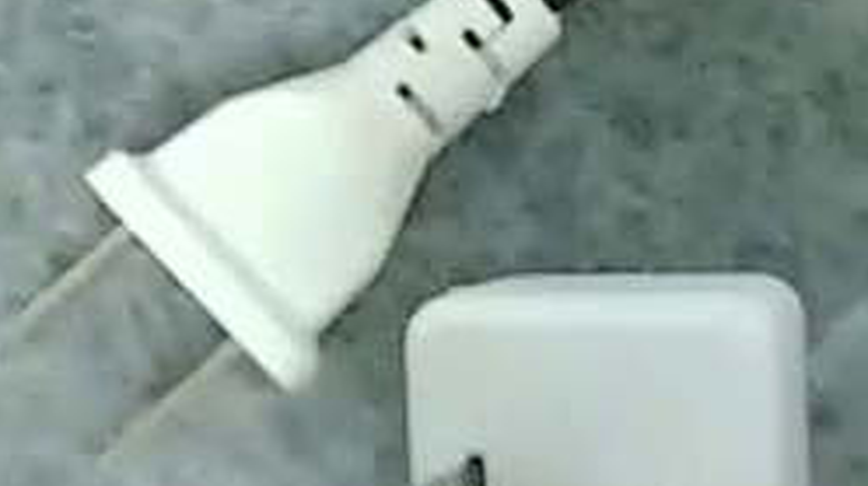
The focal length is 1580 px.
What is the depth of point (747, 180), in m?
0.139
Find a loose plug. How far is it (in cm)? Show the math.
Location: (292, 176)
Endpoints: (242, 96), (353, 303)
Apparent size = sqrt((353 - 242)^2 + (303 - 96)^2) = 235 px
Physical size ≈ 1.9 cm
Distance from the camera = focal length * physical size / apparent size = 1580 * 1.9 / 235 = 12.8 cm
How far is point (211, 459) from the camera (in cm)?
13.6
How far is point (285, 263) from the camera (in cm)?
12.3
